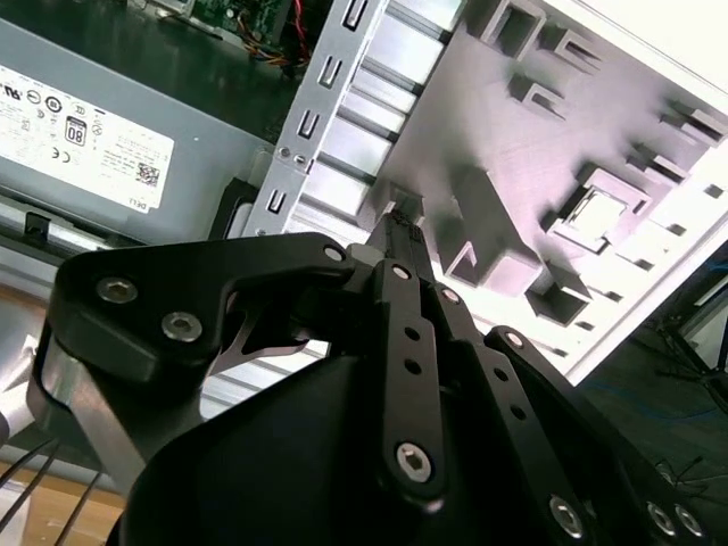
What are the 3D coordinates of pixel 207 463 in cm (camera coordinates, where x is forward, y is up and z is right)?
(5.8, -2.5, -2.0)

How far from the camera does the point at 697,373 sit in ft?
3.751

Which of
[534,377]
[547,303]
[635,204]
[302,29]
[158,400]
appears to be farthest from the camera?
[547,303]

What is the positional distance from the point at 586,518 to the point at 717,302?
1.550 m

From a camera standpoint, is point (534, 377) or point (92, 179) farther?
point (92, 179)

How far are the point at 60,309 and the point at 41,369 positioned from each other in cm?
1.9

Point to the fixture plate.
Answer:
[489, 126]

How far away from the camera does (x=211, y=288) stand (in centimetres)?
8.6

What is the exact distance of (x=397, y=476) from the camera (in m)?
0.061

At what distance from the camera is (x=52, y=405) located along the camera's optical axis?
0.265 ft

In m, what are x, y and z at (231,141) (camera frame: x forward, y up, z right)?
(0.201, 0.058, -0.059)

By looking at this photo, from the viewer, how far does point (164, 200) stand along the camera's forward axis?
21.7 centimetres

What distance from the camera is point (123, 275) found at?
7.9 centimetres

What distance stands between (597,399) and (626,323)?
1.420 meters

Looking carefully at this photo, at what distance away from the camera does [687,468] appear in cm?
186.0

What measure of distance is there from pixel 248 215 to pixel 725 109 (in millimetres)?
361

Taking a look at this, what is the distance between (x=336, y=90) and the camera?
17.4cm

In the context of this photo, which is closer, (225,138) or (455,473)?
(455,473)
